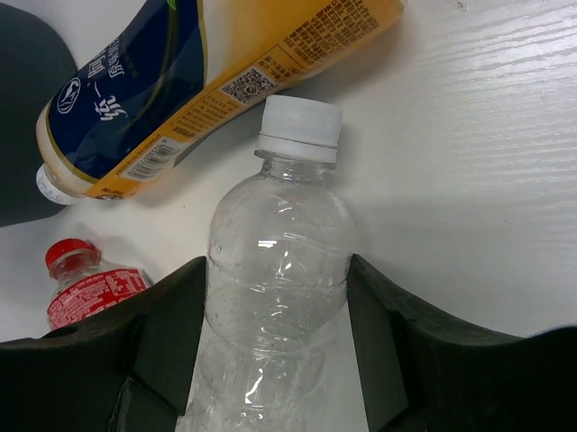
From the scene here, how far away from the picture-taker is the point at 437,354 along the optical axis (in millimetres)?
60

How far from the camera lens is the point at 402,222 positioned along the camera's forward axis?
15.3 centimetres

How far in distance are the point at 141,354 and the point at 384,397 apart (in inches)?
2.49

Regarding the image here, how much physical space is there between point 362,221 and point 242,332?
7.1 cm

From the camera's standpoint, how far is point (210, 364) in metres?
0.14

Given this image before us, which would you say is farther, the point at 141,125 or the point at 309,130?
the point at 141,125

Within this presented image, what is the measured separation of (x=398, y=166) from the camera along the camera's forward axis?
5.91 inches

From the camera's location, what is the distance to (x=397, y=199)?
0.500ft

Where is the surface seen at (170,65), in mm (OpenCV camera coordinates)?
(-43, -55, 127)

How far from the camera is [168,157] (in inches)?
6.52

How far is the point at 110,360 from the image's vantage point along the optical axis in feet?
0.22

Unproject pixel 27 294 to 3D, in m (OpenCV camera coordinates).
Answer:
(-0.248, 0.072, 0.333)

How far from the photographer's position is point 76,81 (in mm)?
155

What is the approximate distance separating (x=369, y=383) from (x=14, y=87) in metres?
0.25

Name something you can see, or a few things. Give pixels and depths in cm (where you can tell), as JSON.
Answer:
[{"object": "orange bottle", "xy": [180, 81], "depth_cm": 12.9}, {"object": "plain clear white-capped bottle", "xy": [279, 261]}]

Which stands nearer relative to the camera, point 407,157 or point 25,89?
point 407,157

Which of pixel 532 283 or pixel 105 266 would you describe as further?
pixel 105 266

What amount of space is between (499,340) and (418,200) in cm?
9.2
